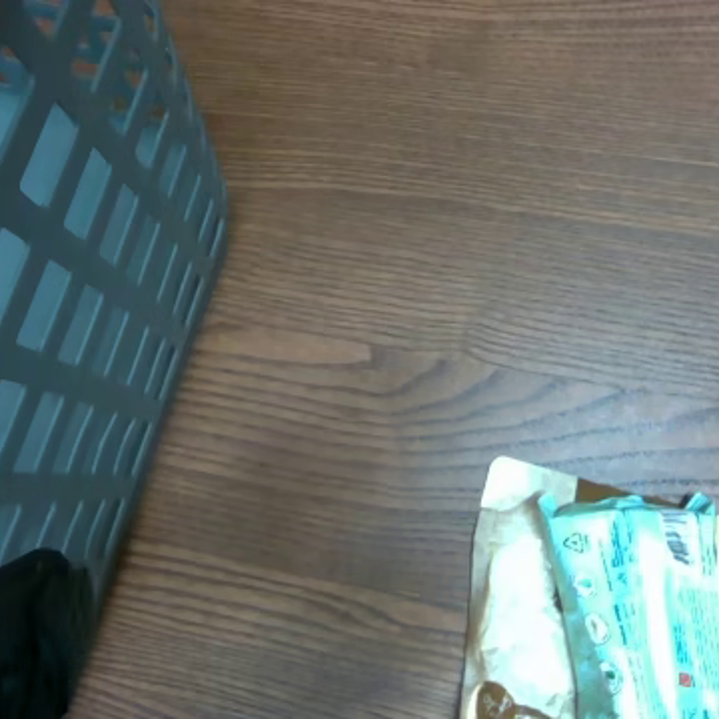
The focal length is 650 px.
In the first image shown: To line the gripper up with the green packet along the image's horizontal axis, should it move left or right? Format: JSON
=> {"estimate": "right"}
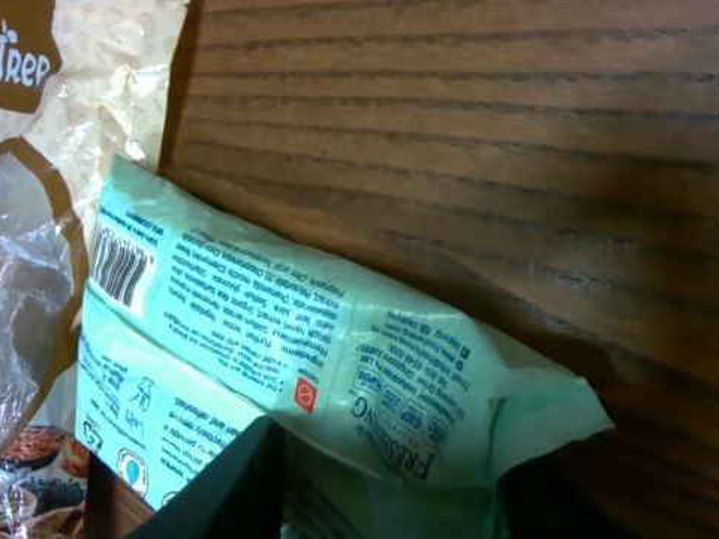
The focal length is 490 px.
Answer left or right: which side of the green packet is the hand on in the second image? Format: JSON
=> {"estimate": "right"}
